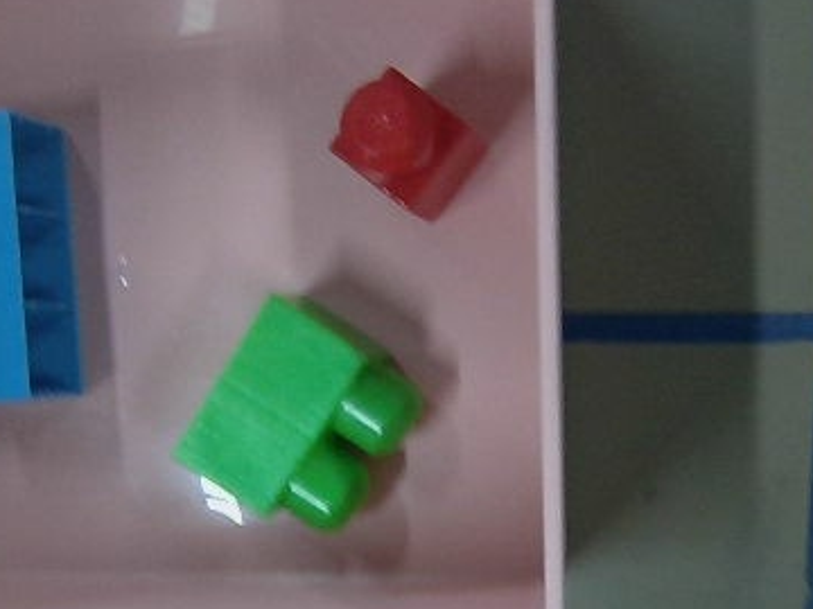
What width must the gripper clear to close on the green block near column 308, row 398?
5.3 centimetres.
